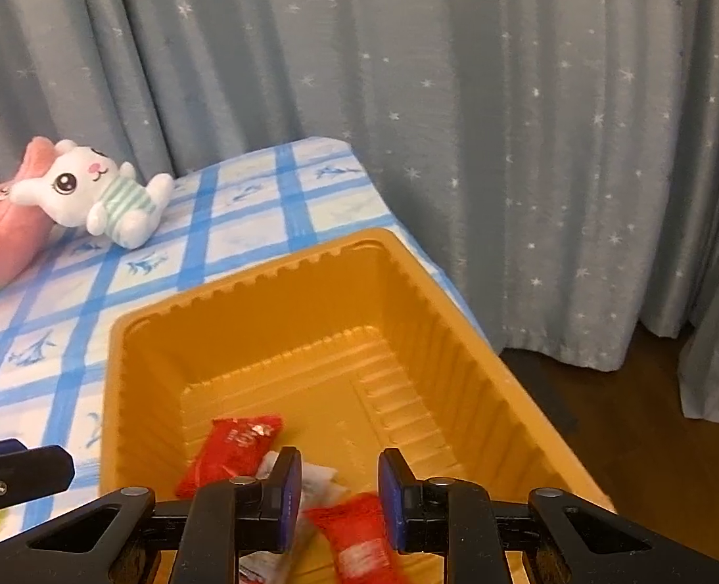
Depth to the blurred red candy located at (361, 539), please. I need it in inches.
Approximately 7.9 in.
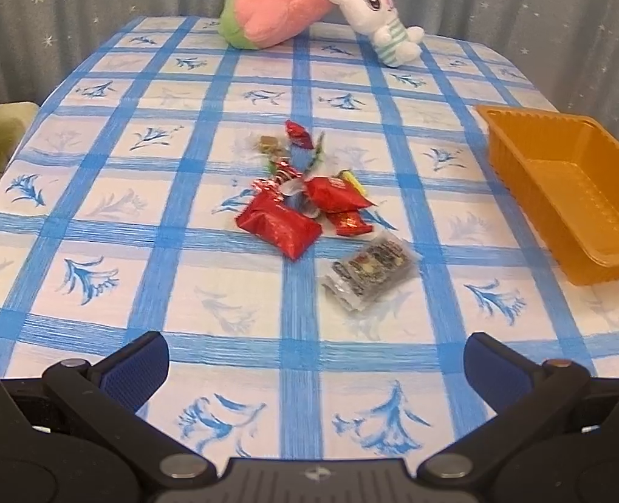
Depth to the blue-and-white checked tablecloth located at (183, 230), please. I need it in inches.
Approximately 15.6 in.
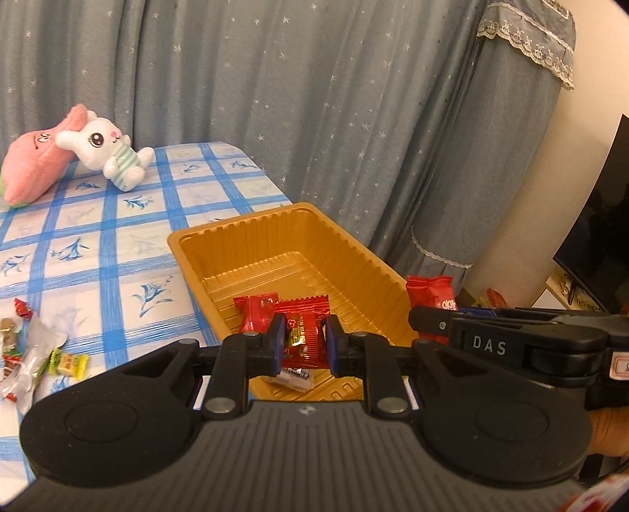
Depth to the small red candy located at (302, 335), please. I need it in inches.
Approximately 5.6 in.
